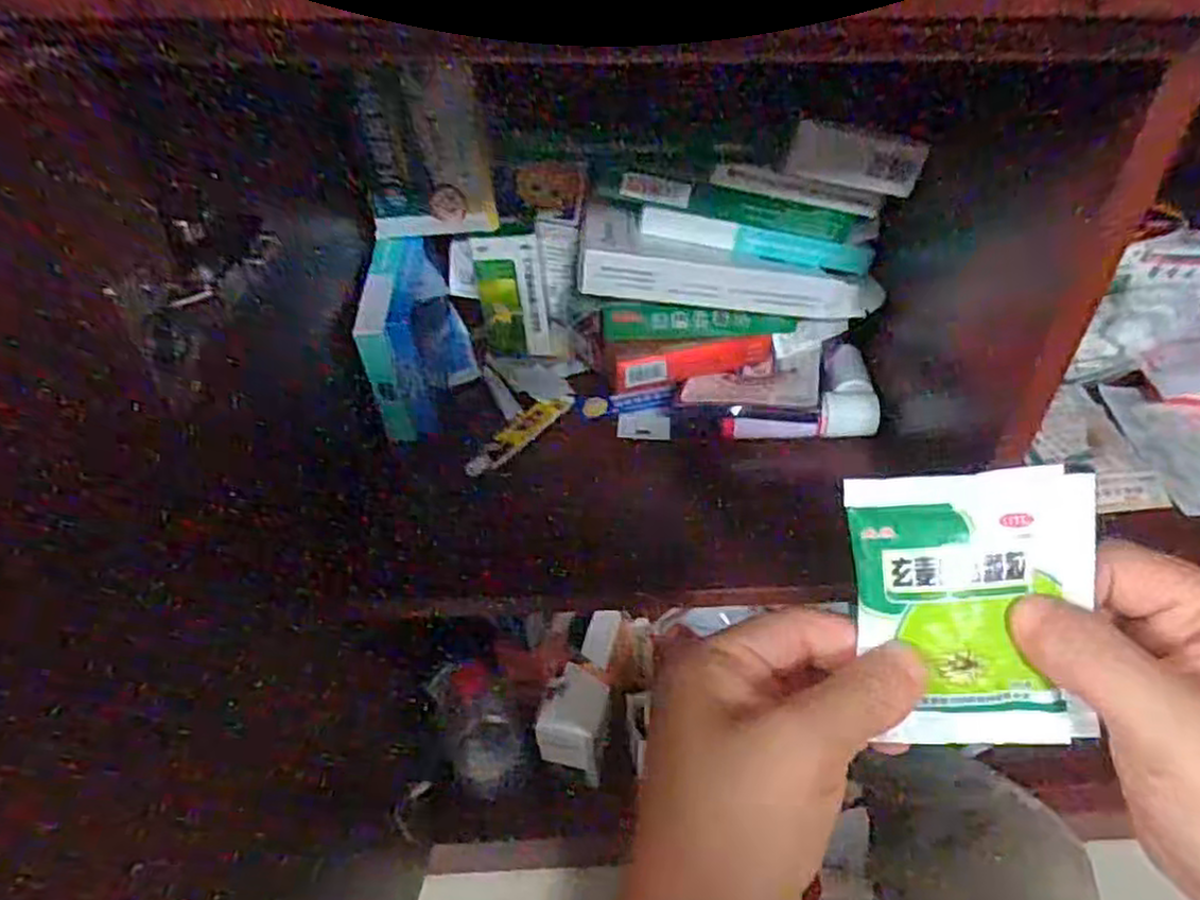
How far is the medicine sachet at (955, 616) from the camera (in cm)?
23.3
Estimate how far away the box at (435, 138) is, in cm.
56.2
